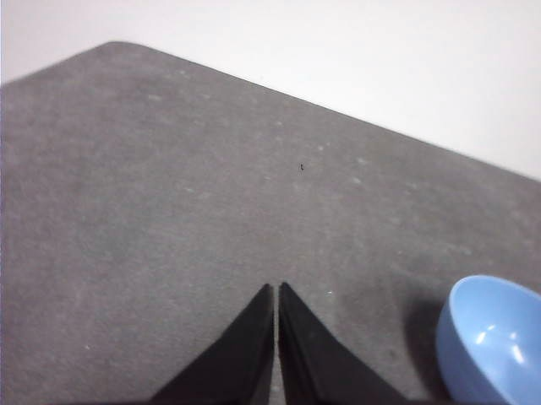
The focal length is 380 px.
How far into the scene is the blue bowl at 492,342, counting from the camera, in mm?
From the lens, the blue bowl at 492,342 is about 302 millimeters away.

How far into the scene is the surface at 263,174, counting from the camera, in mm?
From the lens, the surface at 263,174 is about 435 millimeters away.

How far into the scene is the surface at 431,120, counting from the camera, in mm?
From the lens, the surface at 431,120 is about 708 millimeters away.

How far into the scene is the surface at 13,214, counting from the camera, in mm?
From the lens, the surface at 13,214 is about 272 millimeters away.

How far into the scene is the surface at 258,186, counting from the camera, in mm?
From the lens, the surface at 258,186 is about 410 millimeters away.

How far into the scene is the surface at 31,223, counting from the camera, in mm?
From the lens, the surface at 31,223 is about 271 millimeters away.

